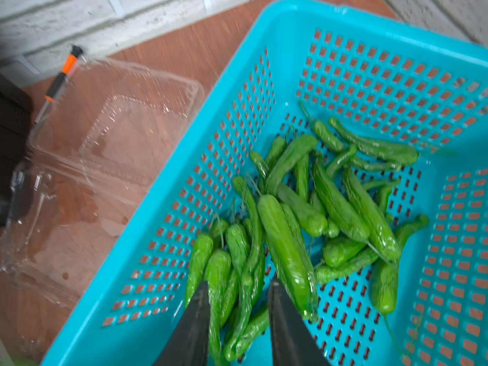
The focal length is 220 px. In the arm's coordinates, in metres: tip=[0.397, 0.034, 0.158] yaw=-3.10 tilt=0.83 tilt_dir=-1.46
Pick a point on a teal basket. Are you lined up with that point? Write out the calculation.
Teal basket: pixel (377, 31)
Spot straight below the gripper: (254, 279)
Offset right in the picture ≈ 0.107 m
Offset up in the picture ≈ 0.181 m
Picture right, in the arm's axes = (cos(yaw), sin(yaw)) = (cos(-3.10), sin(-3.10)) = (-0.999, -0.042)
Picture up, in the arm's axes = (-sin(yaw), cos(yaw)) = (0.042, -0.999)
Move = offset right × picture right + offset up × picture up = 0.107 × (-0.999, -0.042) + 0.181 × (0.042, -0.999) = (-0.099, -0.185) m
New position = tip + move = (0.397, 0.034) + (-0.099, -0.185) = (0.298, -0.151) m
Distance to move = √((-0.099)² + (-0.185)²) = 0.210 m
Lined up (within 0.02 m)? 0.210 ≥ 0.02, so no
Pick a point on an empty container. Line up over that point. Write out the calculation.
Empty container: pixel (110, 131)
Spot straight below the gripper: (254, 279)
Offset right in the picture ≈ -0.196 m
Offset up in the picture ≈ 0.165 m
Picture right, in the arm's axes = (cos(yaw), sin(yaw)) = (cos(-3.10), sin(-3.10)) = (-0.999, -0.042)
Picture up, in the arm's axes = (-sin(yaw), cos(yaw)) = (0.042, -0.999)
Move = offset right × picture right + offset up × picture up = -0.196 × (-0.999, -0.042) + 0.165 × (0.042, -0.999) = (0.203, -0.157) m
New position = tip + move = (0.397, 0.034) + (0.203, -0.157) = (0.600, -0.123) m
Distance to move = √(0.203² + (-0.157)²) = 0.257 m
Already lined up (within 0.02 m)? 0.257 ≥ 0.02, so no
